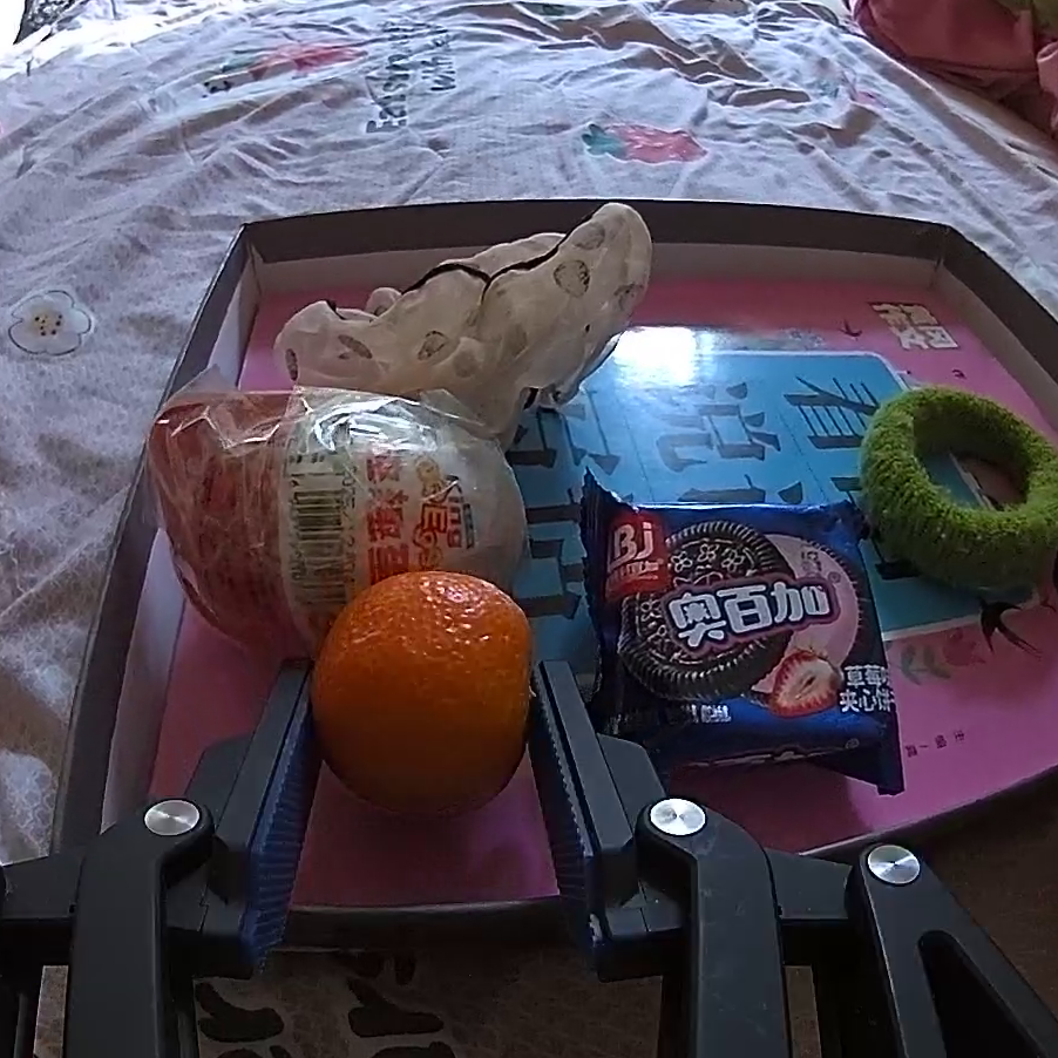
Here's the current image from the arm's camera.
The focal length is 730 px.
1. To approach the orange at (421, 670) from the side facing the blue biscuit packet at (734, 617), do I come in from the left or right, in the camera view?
right
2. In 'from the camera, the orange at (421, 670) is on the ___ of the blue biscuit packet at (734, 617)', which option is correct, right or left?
left
